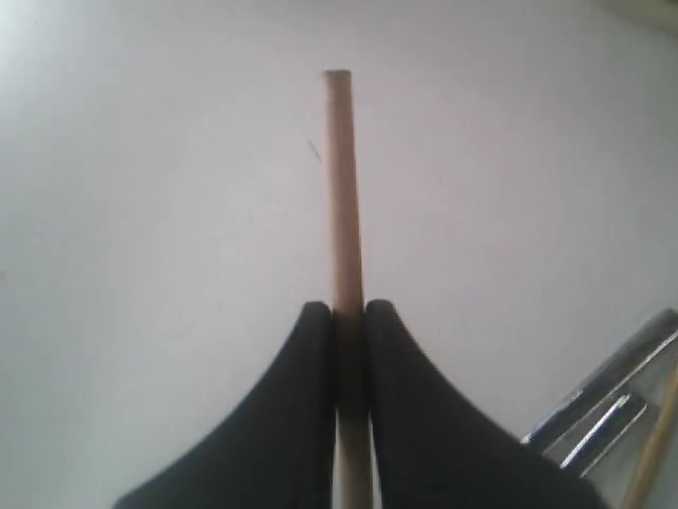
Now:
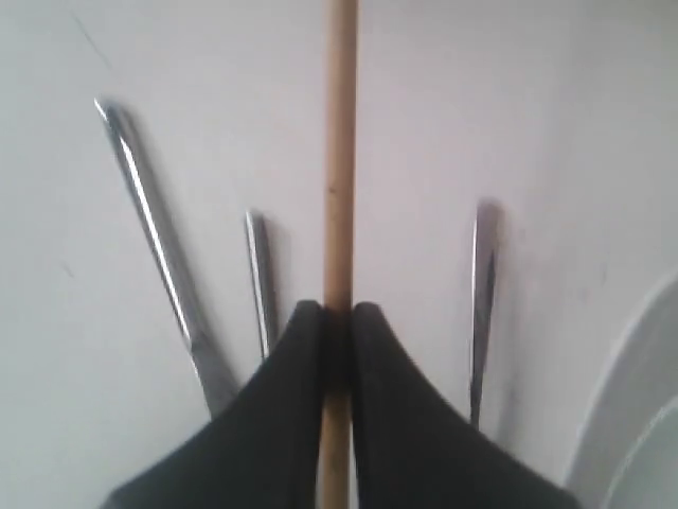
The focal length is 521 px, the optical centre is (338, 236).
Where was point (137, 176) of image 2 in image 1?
hidden
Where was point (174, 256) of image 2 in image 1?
hidden
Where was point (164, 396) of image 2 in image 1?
out of view
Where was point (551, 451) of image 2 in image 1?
out of view
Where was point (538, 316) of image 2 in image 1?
out of view
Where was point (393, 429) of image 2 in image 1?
on the gripper
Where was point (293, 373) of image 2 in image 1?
on the gripper
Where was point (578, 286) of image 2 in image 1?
out of view
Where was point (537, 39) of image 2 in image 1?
out of view
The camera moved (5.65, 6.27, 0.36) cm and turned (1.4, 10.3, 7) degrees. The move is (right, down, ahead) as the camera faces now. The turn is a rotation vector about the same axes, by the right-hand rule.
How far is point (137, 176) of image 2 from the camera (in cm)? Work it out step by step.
In image 1: hidden, so can't triangulate
Depth by eye ≈ 24.4 cm
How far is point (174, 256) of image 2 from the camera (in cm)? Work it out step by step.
In image 1: hidden, so can't triangulate
Depth by eye ≈ 23.8 cm
